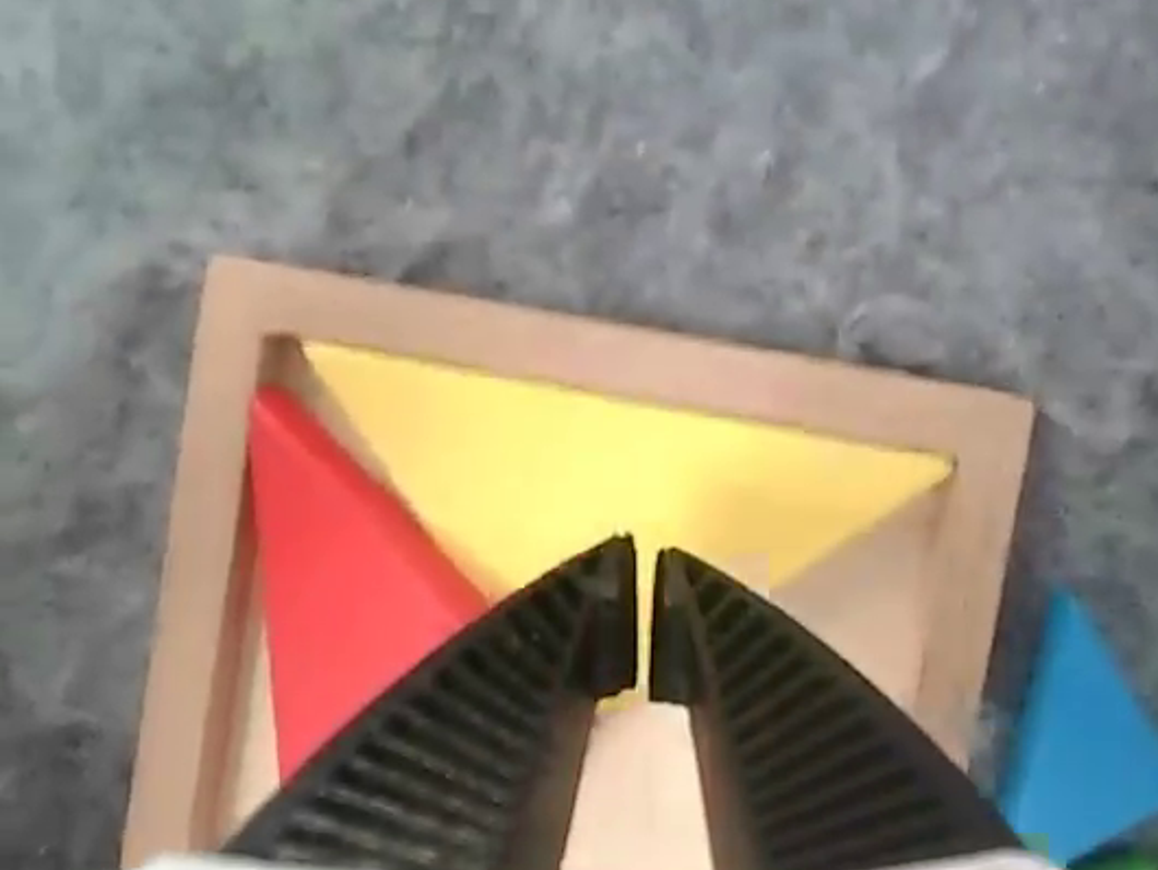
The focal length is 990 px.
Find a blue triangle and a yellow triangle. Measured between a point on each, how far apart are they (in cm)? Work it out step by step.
Blue triangle: at (1095, 772), depth ~ 14.5 cm
Yellow triangle: at (521, 473), depth ~ 14.6 cm
Gap in the image plane ~ 9.4 cm
Depth gap = 14.6 - 14.5 = 0.1 cm
Total distance = sqrt(gap in the image plane**2 + depth gap**2) = sqrt(9.4**2 + 0.1**2) = 9.4 cm
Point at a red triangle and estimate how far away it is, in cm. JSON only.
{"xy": [361, 593], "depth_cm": 14.6}
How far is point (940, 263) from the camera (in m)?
0.15
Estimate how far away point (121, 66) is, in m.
0.15
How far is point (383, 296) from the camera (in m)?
0.15
